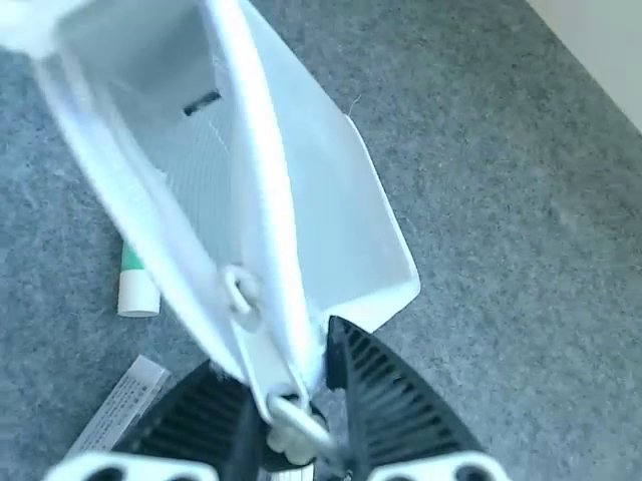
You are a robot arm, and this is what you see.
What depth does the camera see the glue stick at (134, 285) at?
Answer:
0.230 meters.
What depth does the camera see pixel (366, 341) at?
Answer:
0.111 meters.
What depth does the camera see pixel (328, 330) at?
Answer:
0.118 meters.
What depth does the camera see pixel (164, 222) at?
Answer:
0.100 meters.
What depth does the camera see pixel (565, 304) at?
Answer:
0.302 meters.
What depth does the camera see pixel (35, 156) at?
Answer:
0.259 meters.
